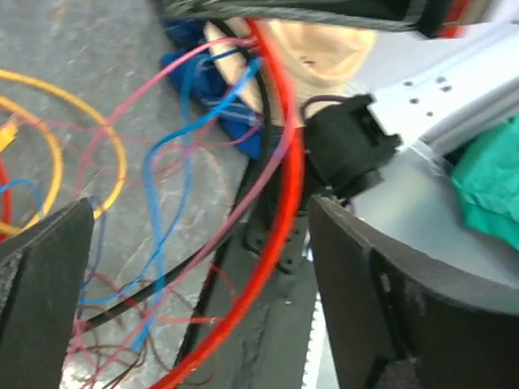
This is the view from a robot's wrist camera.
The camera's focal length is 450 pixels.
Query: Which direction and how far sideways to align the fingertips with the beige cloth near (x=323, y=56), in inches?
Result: 5.6 inches right
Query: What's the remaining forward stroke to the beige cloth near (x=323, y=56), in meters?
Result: around 0.340 meters
